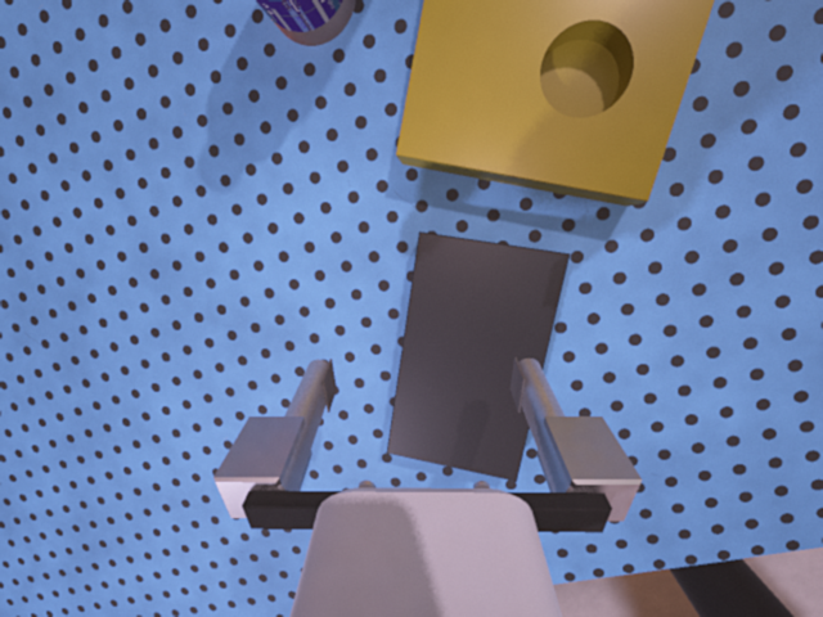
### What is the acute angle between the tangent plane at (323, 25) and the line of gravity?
About 1 deg.

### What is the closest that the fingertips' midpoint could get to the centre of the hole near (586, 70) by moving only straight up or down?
About 17.2 centimeters.

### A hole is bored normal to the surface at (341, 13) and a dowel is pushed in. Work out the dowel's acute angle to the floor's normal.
About 90 deg.

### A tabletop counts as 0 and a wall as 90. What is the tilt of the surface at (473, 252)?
About 0 deg.

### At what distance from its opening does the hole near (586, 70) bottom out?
About 1.7 centimeters.

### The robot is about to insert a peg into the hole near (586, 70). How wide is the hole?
About 4.6 centimeters.

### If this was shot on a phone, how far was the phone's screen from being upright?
About 77 deg.

